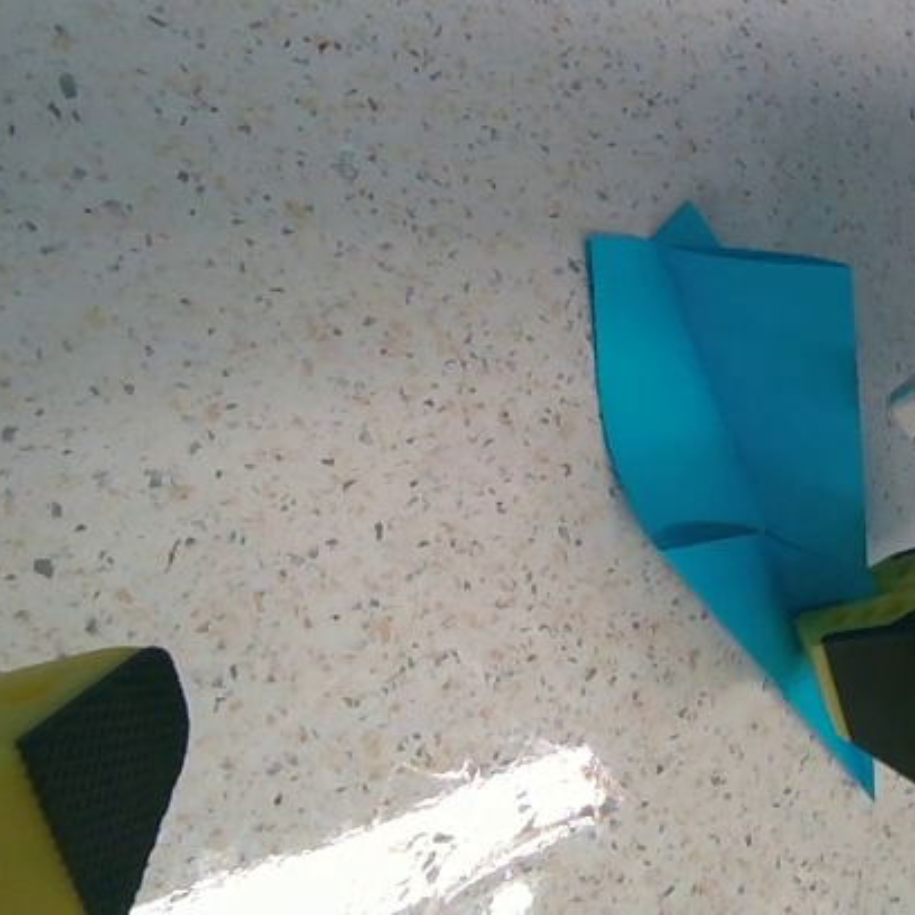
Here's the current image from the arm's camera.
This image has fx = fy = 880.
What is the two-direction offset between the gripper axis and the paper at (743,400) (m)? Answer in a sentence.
To line the gripper up with the paper at (743,400) in its own frame, it should move 0.048m to the right and 0.067m down.
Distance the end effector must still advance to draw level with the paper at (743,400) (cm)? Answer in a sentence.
In the pointing direction, the distance still to close between the jaws and the paper at (743,400) is 19.0cm.
